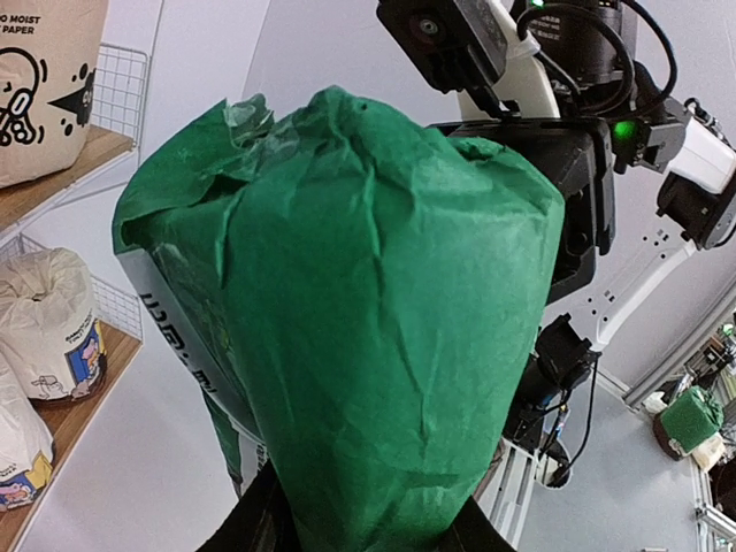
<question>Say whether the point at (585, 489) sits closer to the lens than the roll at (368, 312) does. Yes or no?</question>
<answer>No.</answer>
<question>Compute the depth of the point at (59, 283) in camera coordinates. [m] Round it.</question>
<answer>I'd estimate 0.28 m.</answer>
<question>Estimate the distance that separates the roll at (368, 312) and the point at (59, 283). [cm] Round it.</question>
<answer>That's roughly 35 cm.</answer>
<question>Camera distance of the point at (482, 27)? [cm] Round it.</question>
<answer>12 cm or so.</answer>
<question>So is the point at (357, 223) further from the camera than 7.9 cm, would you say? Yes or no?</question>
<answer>No.</answer>
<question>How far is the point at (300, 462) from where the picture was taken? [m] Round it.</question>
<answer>0.06 m.</answer>
